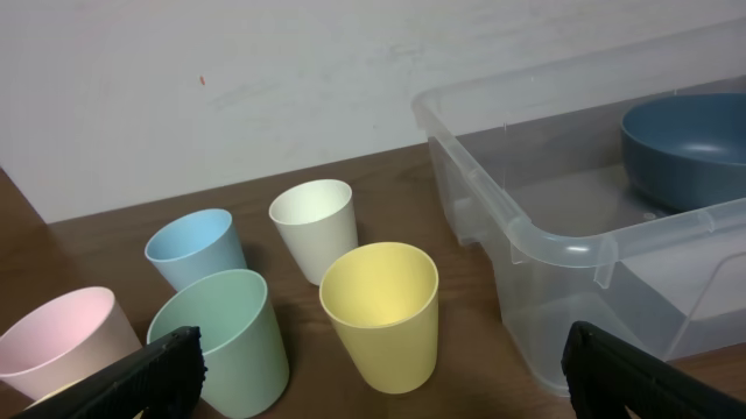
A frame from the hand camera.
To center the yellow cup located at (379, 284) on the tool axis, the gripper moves 3 mm to the right and 102 mm down.
